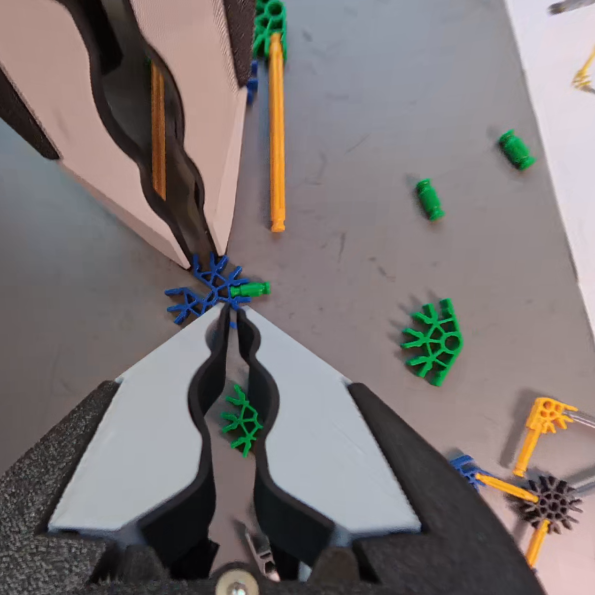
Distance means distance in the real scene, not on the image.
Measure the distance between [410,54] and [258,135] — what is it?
0.246 ft

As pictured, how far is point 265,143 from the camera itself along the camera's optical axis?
0.18m

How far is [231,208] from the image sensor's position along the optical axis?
0.512 ft

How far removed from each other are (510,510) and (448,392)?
0.184ft

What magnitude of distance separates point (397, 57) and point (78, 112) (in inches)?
5.65

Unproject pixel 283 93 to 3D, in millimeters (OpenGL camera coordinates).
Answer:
(-9, 91, -188)

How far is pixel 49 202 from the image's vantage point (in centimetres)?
16.9

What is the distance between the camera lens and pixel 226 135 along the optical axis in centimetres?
13.4

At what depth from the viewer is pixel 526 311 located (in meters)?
0.18

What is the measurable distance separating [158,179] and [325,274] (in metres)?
0.09

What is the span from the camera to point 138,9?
0.11m

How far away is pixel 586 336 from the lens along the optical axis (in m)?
0.18

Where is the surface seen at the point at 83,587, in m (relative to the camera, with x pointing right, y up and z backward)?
(-0.029, -0.040, -0.043)

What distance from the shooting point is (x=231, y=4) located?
0.377 feet

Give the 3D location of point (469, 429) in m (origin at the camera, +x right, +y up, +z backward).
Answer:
(0.073, -0.059, -0.172)

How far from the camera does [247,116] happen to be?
185 mm
